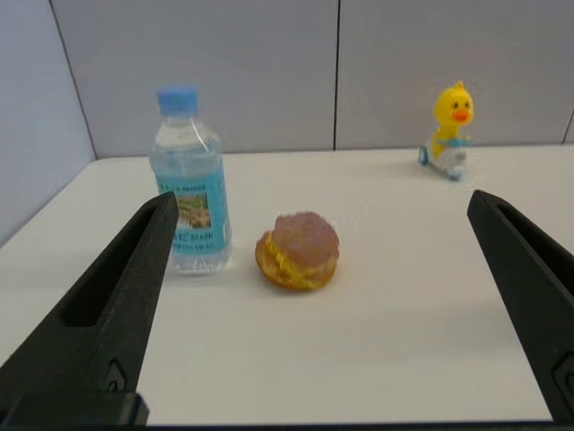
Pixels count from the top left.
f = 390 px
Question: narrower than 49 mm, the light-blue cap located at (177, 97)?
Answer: yes

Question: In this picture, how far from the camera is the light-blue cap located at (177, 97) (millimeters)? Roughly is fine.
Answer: 310 mm

